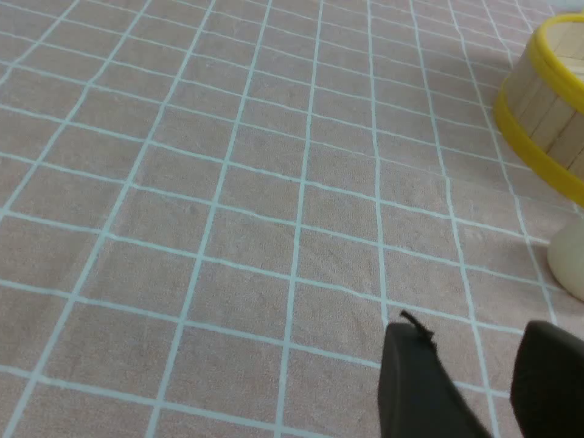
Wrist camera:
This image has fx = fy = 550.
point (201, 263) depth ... 26 cm.
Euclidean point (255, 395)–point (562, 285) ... 21 cm.
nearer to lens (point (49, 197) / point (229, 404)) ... Point (229, 404).
